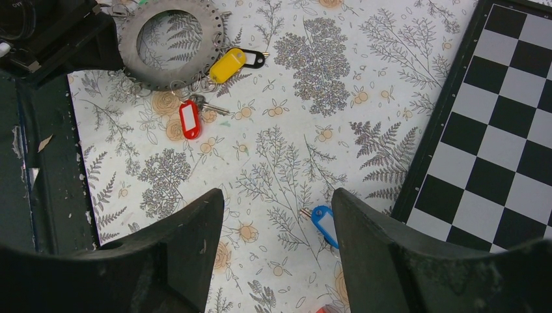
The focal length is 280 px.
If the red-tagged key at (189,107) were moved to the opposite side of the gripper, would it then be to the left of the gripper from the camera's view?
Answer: no
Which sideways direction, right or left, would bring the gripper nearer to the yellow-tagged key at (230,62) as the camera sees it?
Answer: left
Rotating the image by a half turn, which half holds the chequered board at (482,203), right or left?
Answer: left
